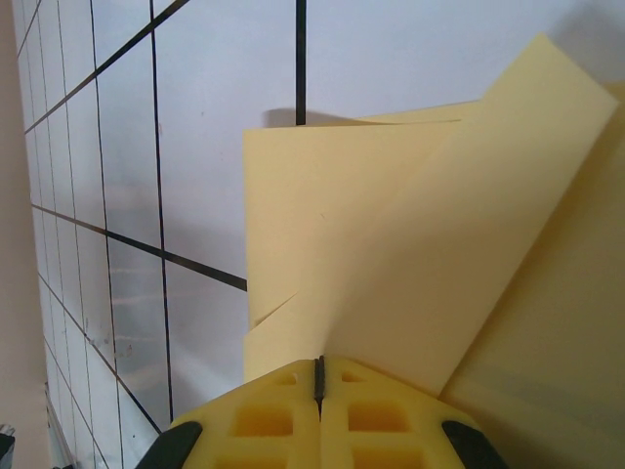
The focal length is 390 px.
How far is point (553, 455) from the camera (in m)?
0.061
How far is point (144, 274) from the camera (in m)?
0.202
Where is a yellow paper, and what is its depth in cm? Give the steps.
Pixel: (397, 300)
Edges: (349, 357), (582, 72)
Size in the image = √((582 − 349)² + (357 − 72)²) = 368 px
True size ≈ 6.9 cm
Distance = focal length × true size ÷ size in the image = 390 × 6.9 ÷ 368 = 7.3 cm
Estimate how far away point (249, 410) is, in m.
0.070
